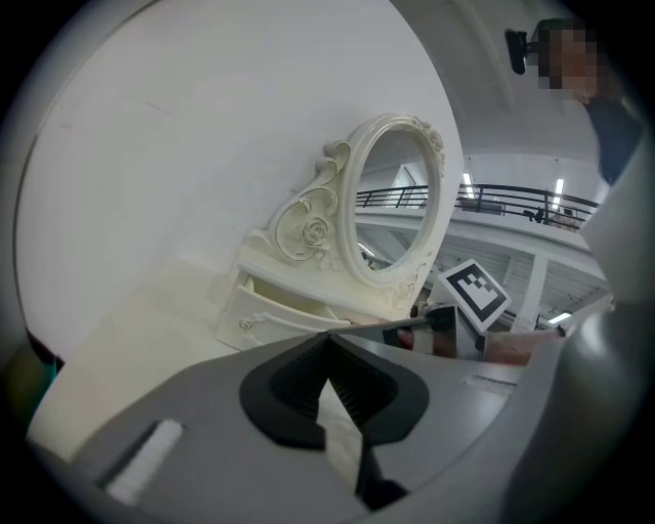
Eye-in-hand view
[INFO] camera-to-point at 289,260 distance: 34.4 centimeters
[INFO] camera-to-point at 446,216 distance: 76.0 centimeters
[INFO] camera-to-point at 232,217 distance: 29.1 centimeters
[INFO] camera-to-point at 213,287 distance: 29.0 centimeters
[INFO] camera-to-point at 280,166 distance: 31.2 centimeters
[INFO] camera-to-point at 276,330 distance: 17.4 centimeters
